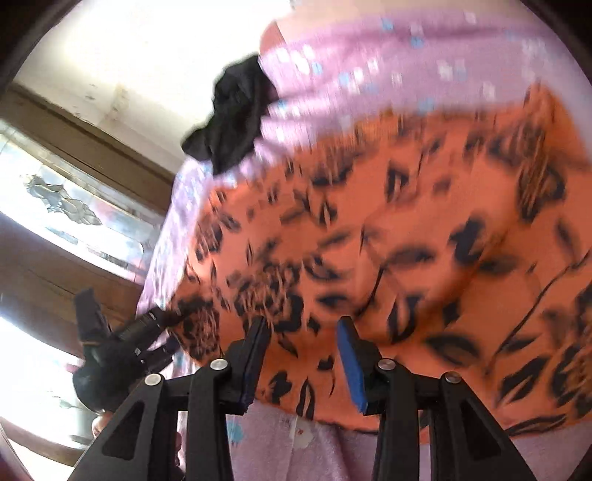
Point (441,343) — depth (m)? About 0.095 meters
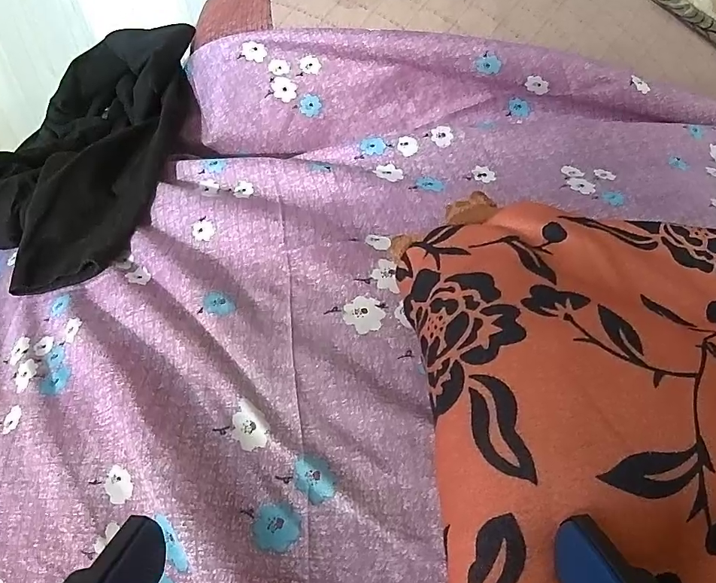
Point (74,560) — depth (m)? About 0.153 meters
